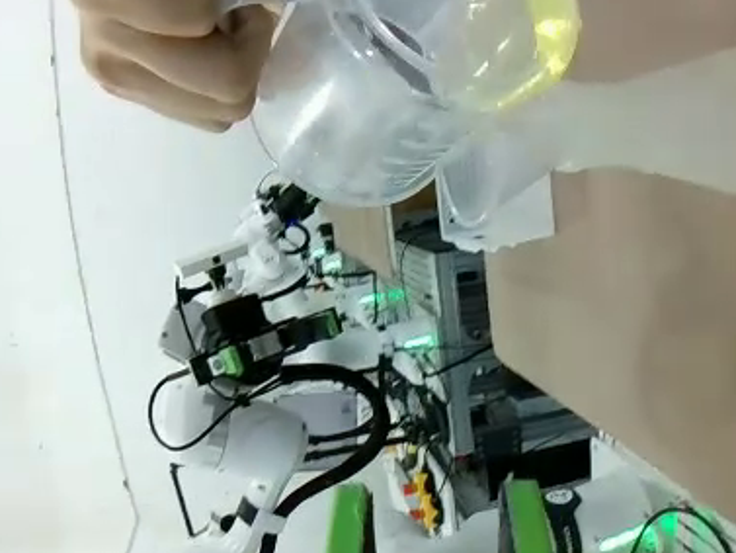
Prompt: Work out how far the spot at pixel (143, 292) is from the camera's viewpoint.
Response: 4063 millimeters

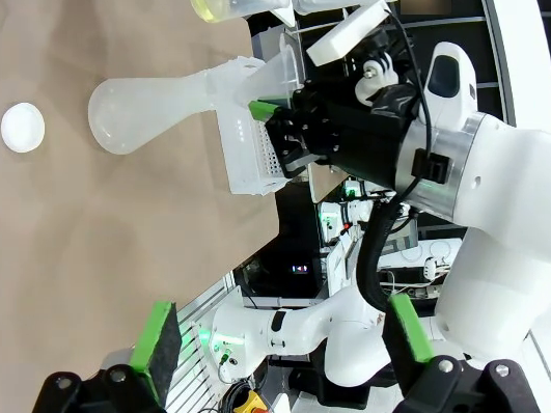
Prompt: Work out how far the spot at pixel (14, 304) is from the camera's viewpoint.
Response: 309 millimeters

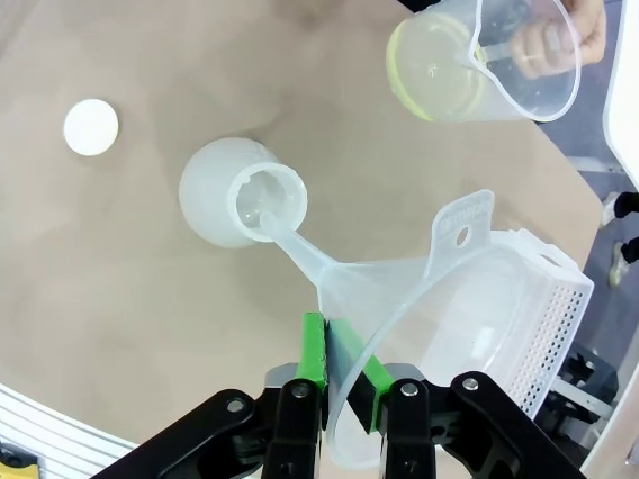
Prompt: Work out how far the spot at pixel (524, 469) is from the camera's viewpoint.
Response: 73 millimeters

